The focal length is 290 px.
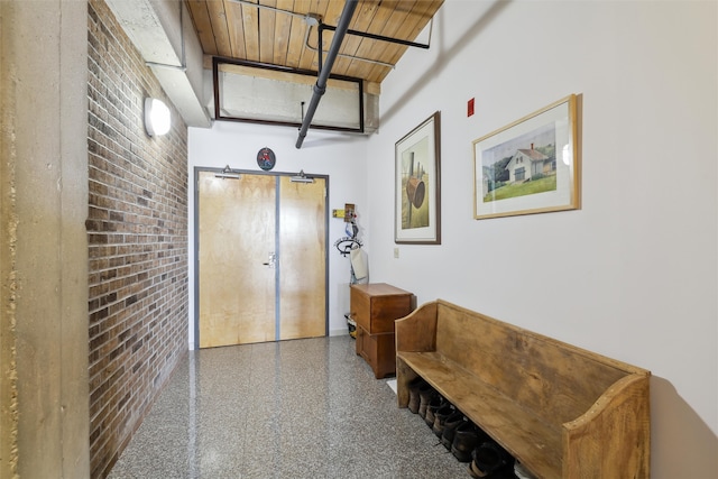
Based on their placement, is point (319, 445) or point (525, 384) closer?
point (525, 384)

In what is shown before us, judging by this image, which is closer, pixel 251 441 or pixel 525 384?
pixel 525 384

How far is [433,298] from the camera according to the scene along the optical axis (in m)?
2.60

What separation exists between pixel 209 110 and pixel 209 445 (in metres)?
3.28

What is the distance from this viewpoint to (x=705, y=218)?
3.18 feet

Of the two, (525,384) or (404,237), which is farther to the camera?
(404,237)

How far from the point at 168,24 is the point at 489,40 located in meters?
2.22

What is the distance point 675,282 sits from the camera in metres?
1.04

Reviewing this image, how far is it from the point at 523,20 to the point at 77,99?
7.21ft

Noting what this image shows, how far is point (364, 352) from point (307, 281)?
50.0 inches

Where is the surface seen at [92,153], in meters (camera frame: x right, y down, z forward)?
(-1.42, -0.46, 1.56)

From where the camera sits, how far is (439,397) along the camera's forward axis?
84.2 inches

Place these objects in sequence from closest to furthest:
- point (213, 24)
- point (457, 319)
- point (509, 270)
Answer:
point (509, 270) → point (457, 319) → point (213, 24)

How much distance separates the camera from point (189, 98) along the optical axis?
9.35 feet

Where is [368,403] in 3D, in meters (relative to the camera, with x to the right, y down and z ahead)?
(0.08, 1.32, 2.36)

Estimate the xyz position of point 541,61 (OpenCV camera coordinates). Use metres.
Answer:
(0.97, -0.95, 1.56)

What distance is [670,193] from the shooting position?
1055mm

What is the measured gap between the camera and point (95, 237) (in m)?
1.59

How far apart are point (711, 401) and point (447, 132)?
2056 millimetres

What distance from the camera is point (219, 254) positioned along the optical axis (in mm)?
3623

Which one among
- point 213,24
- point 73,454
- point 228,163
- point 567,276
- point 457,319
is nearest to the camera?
point 73,454

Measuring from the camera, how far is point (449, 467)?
5.56 feet

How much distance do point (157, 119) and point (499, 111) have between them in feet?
8.42
